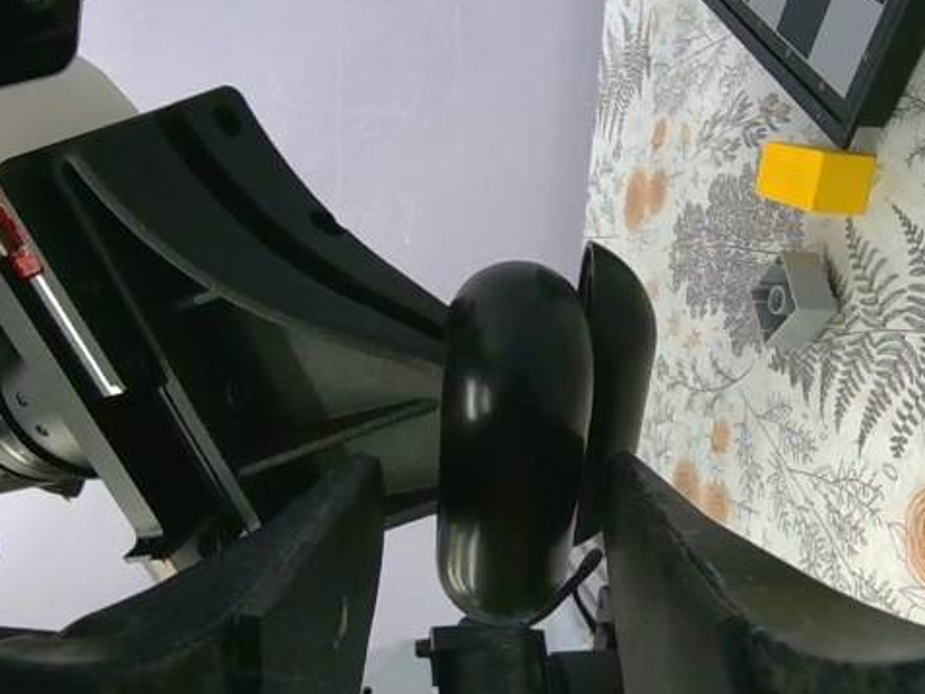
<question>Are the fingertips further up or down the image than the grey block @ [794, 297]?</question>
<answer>Down</answer>
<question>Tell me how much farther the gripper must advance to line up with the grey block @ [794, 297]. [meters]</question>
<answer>0.171 m</answer>
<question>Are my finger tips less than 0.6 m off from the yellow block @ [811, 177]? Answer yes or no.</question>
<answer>Yes</answer>
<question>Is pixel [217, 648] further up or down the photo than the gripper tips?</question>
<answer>Down</answer>
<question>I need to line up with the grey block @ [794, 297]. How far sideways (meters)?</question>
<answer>0.127 m to the right</answer>
